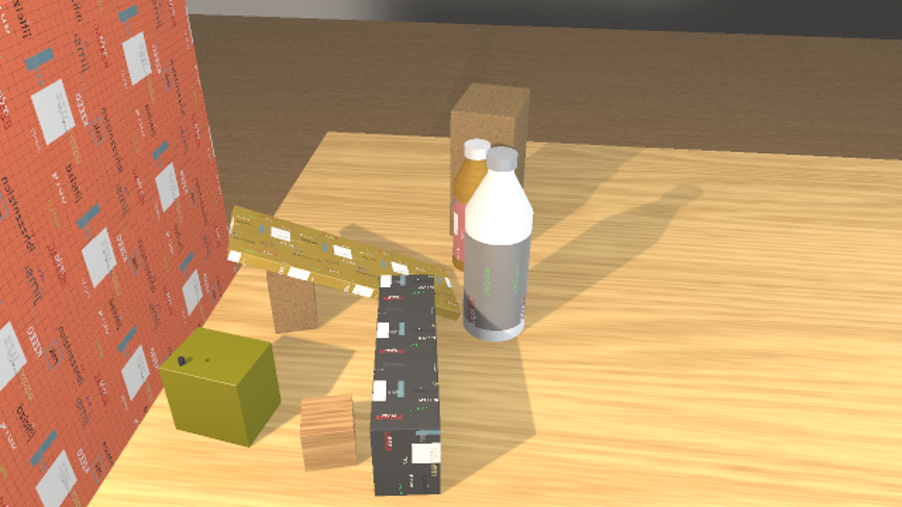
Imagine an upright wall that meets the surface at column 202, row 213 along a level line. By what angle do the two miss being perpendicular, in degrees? Around 90°
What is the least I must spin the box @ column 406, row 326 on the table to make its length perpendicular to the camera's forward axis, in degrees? Around 87°
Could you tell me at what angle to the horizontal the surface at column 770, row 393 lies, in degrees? Around 0°
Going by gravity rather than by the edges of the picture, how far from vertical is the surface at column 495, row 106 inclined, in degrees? Around 90°
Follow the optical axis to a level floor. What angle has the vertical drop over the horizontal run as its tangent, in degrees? Around 33°
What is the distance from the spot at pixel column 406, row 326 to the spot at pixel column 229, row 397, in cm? Around 16.7 cm
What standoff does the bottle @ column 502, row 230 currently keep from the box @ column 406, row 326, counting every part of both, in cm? Around 3.5 cm
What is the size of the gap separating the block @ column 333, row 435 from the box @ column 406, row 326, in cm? Around 1.7 cm
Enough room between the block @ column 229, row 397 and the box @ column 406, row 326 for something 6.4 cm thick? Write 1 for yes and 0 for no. 1
